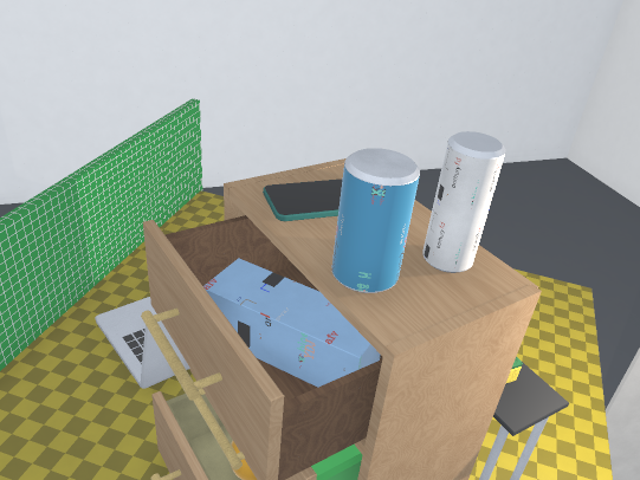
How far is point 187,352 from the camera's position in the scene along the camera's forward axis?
621 mm

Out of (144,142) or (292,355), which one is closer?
(292,355)

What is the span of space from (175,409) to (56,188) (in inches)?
17.75

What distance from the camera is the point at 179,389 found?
96.6cm

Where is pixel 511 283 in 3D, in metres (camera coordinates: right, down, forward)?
(0.193, 0.044, 0.580)

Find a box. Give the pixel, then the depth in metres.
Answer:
(289, 324), 0.597 metres

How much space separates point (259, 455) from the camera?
503mm

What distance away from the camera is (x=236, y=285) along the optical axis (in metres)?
0.64

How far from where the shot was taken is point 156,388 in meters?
0.96

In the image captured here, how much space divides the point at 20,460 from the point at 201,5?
233.3cm

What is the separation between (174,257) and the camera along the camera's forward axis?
23.33 inches

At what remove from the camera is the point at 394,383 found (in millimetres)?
503

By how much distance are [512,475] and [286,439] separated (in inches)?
19.98

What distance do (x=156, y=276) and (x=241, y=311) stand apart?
109 mm

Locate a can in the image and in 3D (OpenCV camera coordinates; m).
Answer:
[374,219], at (0.047, -0.017, 0.497)

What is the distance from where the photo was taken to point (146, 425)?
2.959ft

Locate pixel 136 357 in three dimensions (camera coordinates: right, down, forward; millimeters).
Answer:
(-315, 203, 1002)

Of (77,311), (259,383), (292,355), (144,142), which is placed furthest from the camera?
(144,142)
